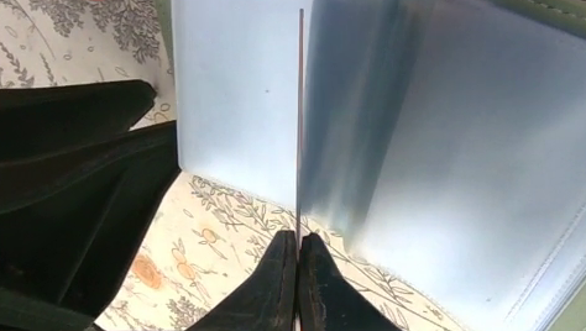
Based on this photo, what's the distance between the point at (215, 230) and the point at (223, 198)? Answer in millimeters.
23
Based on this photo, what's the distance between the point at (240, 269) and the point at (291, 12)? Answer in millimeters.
142
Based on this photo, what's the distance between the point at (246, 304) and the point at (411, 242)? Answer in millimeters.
83
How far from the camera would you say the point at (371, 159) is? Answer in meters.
0.16
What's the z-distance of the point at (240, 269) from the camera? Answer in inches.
10
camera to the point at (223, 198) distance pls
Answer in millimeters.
232
